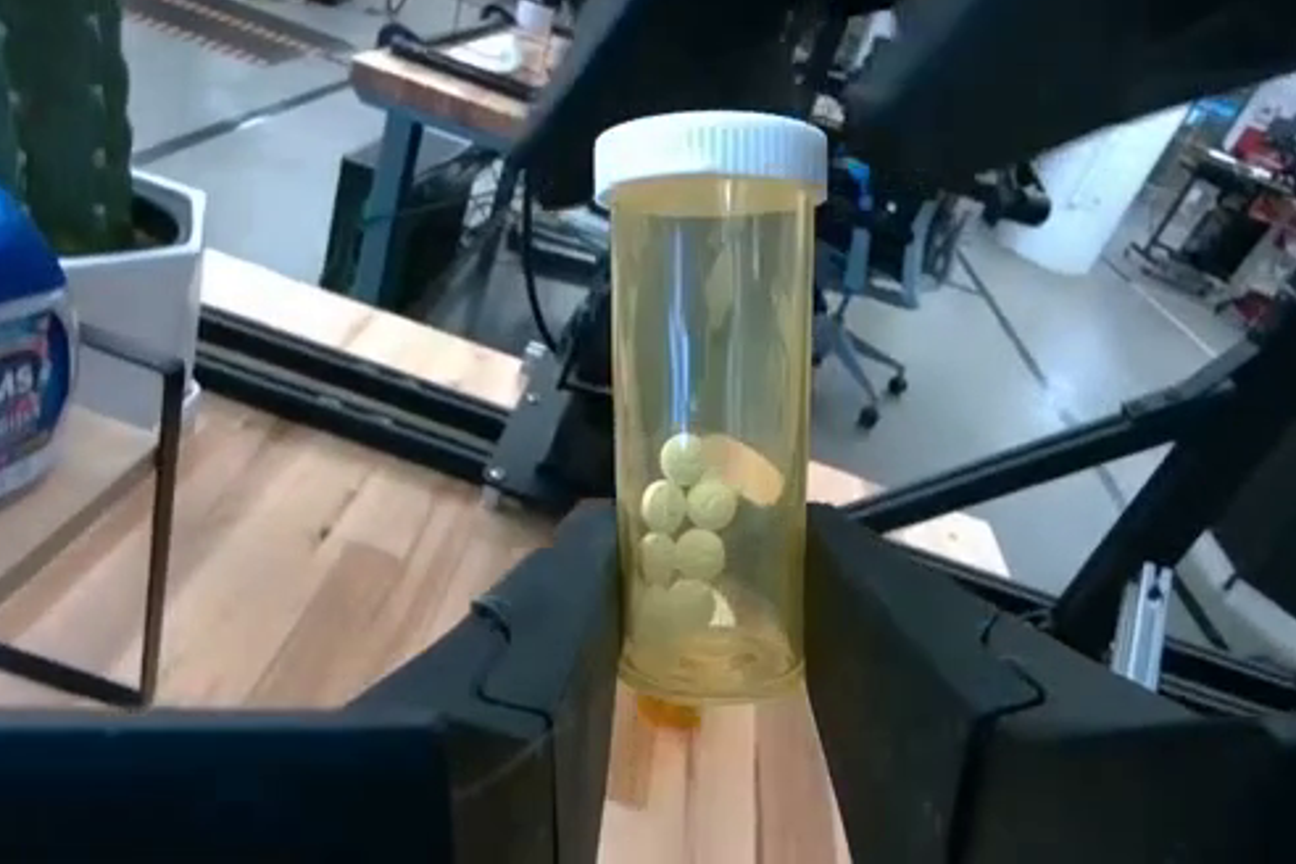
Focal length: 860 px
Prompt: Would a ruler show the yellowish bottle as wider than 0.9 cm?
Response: yes

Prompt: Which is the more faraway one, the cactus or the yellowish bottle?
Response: the cactus

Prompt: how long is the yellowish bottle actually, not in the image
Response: 6.4 cm

